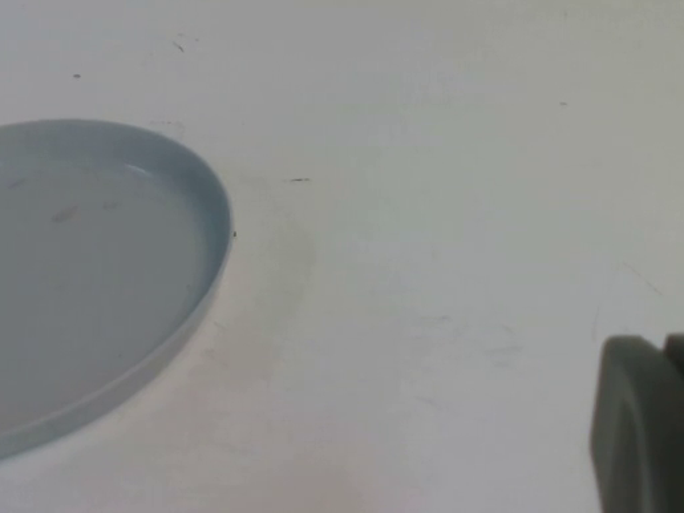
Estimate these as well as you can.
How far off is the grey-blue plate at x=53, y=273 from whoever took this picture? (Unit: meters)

0.320 meters.

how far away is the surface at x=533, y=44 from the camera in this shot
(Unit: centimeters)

45.1 centimeters.

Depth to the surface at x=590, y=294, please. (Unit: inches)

12.2 inches.

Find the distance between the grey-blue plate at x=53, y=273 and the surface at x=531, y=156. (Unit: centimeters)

21.8 centimeters.

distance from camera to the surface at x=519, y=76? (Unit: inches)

16.8 inches.

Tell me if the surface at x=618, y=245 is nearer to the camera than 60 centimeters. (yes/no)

Yes.

